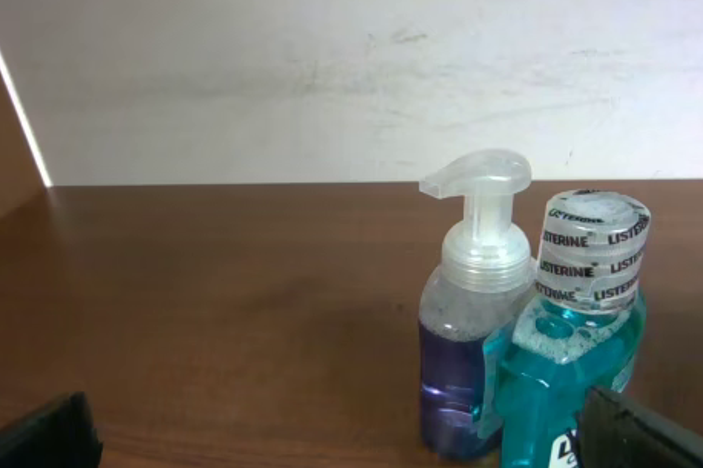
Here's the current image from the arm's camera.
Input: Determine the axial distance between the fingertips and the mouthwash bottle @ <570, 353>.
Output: Still 0.059 m.
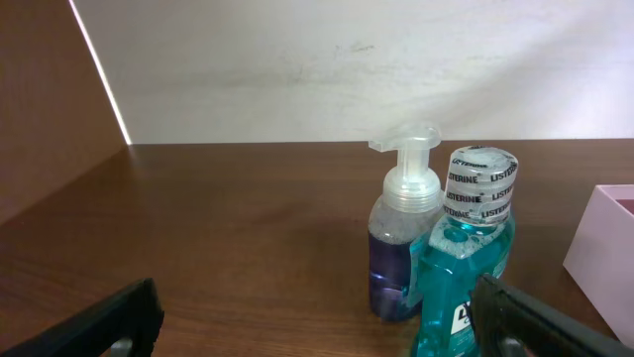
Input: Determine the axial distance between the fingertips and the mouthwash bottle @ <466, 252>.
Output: Still 0.059 m.
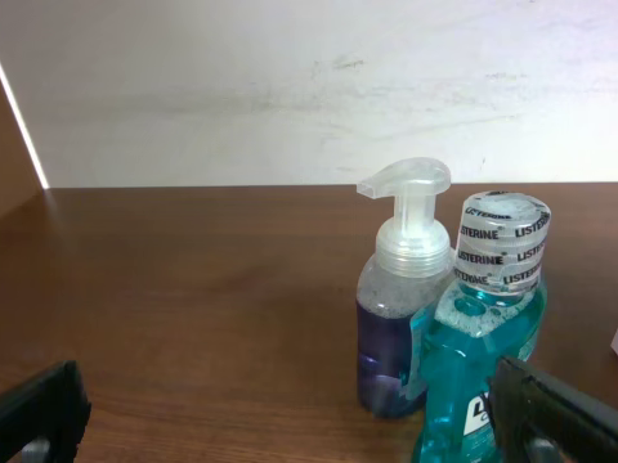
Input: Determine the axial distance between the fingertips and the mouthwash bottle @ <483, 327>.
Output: Still 0.059 m.
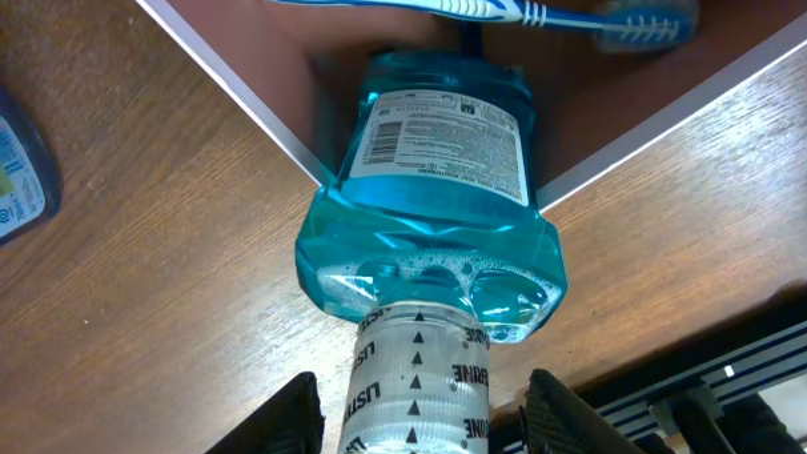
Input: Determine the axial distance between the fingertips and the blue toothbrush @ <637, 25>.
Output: Still 0.114 m.
